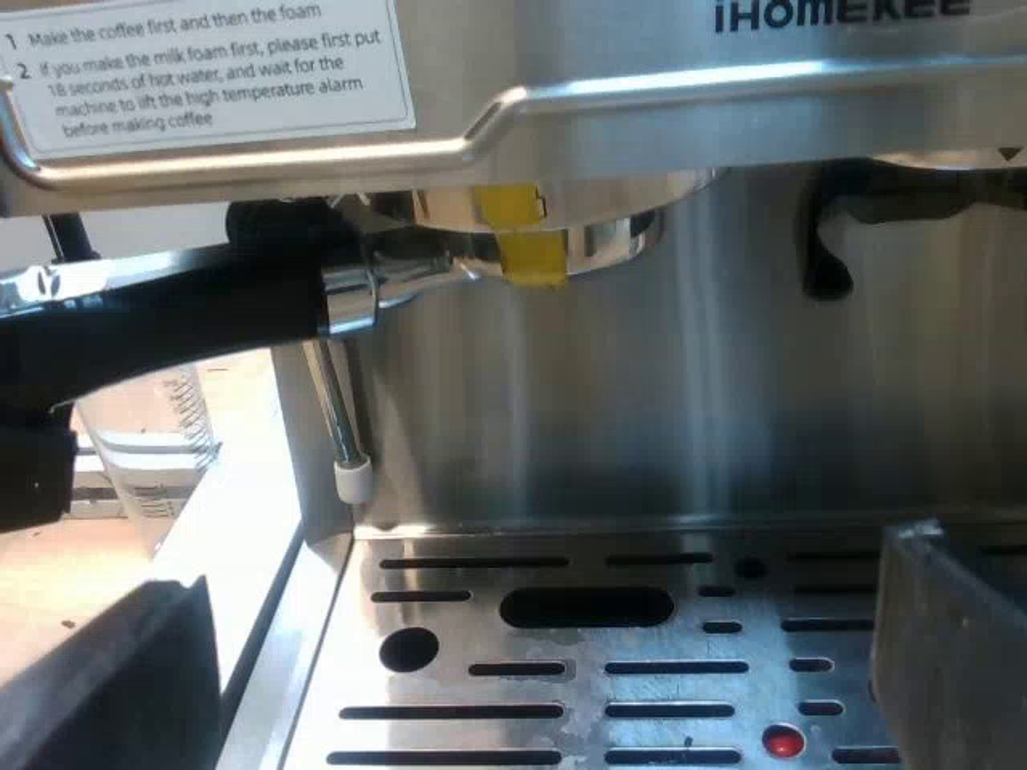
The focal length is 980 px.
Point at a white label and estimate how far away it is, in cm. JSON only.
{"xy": [137, 76], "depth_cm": 16.8}
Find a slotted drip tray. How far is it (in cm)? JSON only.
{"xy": [676, 650], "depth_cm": 29.9}
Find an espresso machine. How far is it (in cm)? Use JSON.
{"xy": [636, 295], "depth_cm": 30.8}
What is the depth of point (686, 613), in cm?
31.2
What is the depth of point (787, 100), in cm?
16.3
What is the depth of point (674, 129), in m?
0.167
